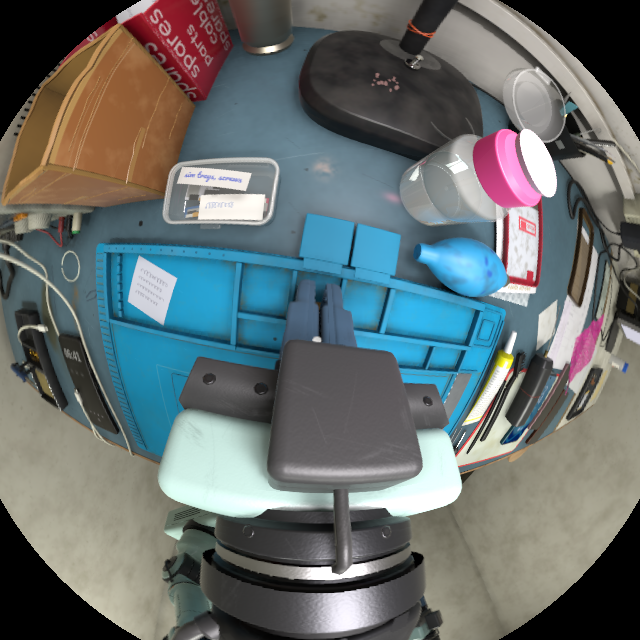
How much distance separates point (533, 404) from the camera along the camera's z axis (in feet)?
0.669

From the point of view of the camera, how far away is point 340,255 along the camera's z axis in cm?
15.4

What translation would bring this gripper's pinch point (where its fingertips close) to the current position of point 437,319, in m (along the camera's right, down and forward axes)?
(0.110, 0.015, 0.027)

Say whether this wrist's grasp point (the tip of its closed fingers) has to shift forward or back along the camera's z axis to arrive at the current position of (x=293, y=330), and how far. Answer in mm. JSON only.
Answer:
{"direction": "back", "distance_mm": 53}

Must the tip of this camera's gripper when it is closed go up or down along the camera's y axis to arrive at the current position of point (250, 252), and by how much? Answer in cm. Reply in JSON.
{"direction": "up", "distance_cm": 3.4}

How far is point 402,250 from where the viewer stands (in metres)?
0.166

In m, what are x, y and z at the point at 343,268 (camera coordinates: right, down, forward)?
(0.017, -0.038, 0.157)

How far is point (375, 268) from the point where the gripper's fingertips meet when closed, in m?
0.049

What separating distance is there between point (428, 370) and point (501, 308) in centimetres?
11.4

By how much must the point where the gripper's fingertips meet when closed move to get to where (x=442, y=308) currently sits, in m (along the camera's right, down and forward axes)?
(0.114, 0.005, 0.024)

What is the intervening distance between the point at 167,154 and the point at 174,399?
0.776 ft

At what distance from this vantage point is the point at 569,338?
224 mm

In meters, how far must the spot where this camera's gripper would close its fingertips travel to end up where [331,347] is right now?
0.104

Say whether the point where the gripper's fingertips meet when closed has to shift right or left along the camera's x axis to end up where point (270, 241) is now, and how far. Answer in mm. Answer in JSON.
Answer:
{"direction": "left", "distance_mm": 36}

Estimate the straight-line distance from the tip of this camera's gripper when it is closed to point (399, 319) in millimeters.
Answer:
76

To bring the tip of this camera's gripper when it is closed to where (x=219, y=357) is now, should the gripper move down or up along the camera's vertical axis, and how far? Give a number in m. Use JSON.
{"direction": "down", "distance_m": 0.049}

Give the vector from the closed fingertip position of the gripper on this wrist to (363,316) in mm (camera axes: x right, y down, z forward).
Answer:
(38, 13, 21)

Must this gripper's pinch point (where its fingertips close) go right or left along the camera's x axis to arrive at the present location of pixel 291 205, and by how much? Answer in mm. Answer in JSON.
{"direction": "left", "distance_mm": 19}

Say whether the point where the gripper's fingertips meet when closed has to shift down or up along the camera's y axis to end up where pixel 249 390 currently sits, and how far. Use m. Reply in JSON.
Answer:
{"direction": "down", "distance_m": 0.038}

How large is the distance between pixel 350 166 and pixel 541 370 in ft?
1.143
